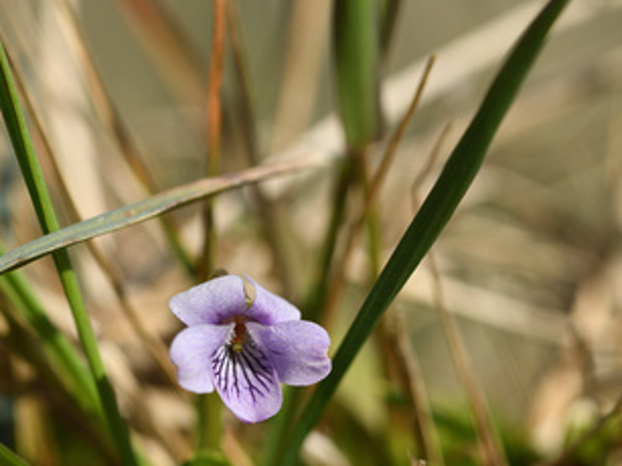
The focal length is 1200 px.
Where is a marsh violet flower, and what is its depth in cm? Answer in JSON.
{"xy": [246, 345], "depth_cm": 10.2}
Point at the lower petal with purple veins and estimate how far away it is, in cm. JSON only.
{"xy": [246, 377], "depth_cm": 9.9}
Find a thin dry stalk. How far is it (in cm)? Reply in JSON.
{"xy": [479, 414], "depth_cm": 12.5}
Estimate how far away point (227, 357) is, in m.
0.10
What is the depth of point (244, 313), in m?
0.10
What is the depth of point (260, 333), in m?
0.10
